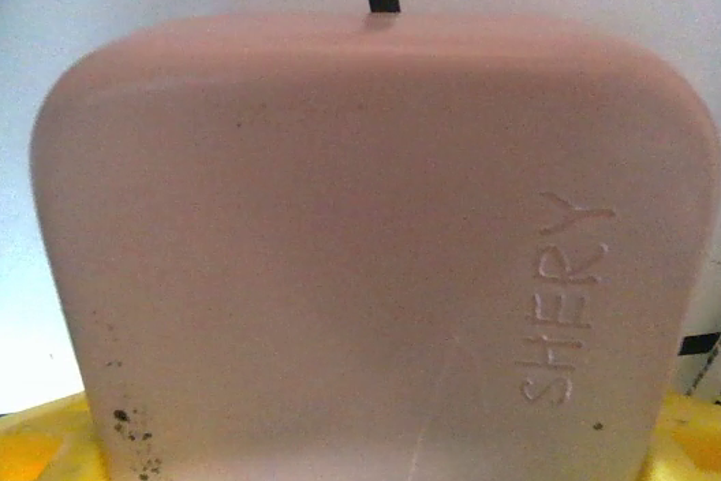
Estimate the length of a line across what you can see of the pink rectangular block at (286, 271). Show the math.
Actual size ≈ 6.3 cm
Edge pixels: (52, 271), (697, 271)
Apparent size = 697 − 52 = 645 px
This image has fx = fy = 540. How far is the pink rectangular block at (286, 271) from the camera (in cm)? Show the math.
Distance from the camera = focal length × actual size / apparent size = 540 × 6.3 / 645 = 5.3 cm
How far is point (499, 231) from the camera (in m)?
0.05
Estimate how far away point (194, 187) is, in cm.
4.9
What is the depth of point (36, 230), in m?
0.09
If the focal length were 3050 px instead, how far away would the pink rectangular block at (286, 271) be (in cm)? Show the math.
Distance from the camera = focal length × actual size / apparent size = 3050 × 6.3 / 645 = 29.8 cm
